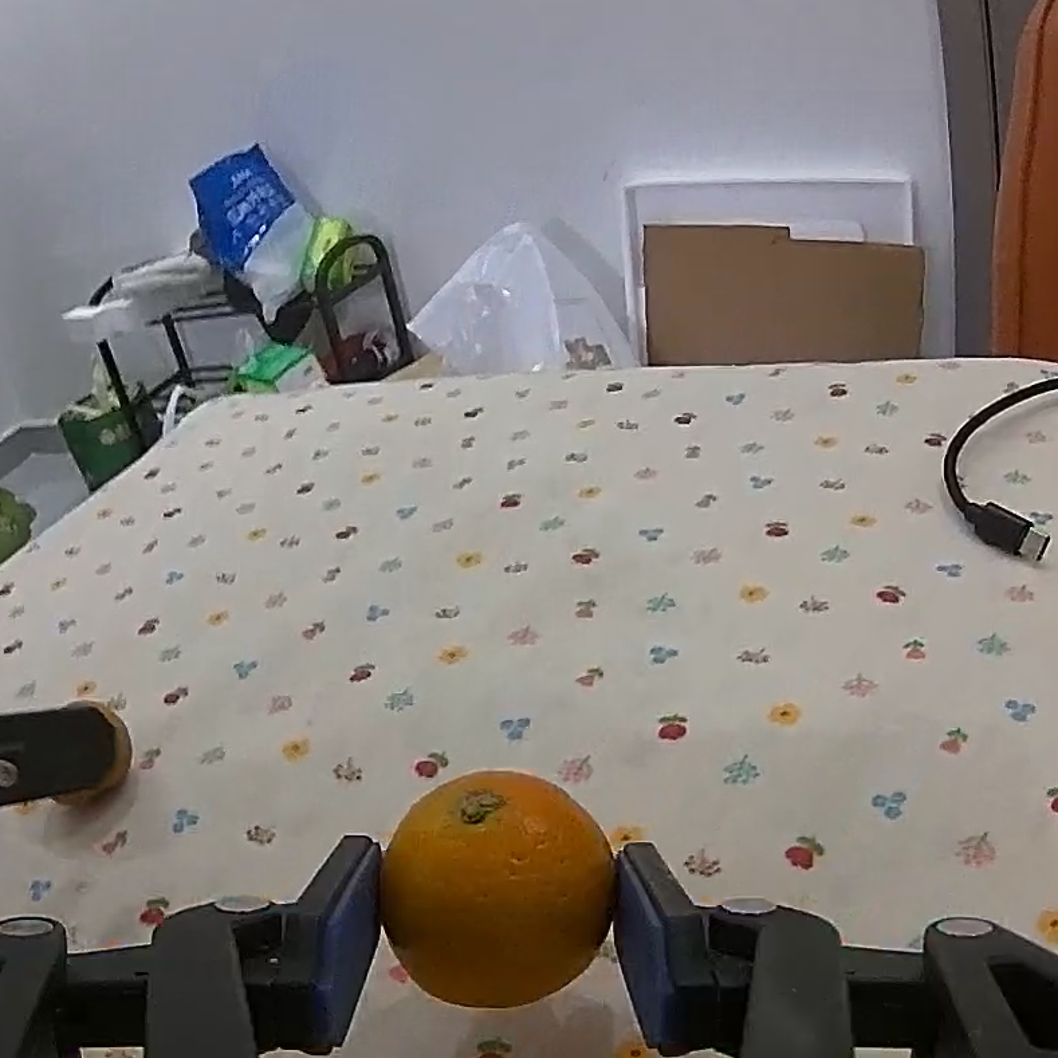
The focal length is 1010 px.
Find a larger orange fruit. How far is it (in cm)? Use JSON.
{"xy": [500, 876], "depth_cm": 12.4}
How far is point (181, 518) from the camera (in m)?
0.374
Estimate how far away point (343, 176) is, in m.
1.704
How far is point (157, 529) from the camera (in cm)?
36.9
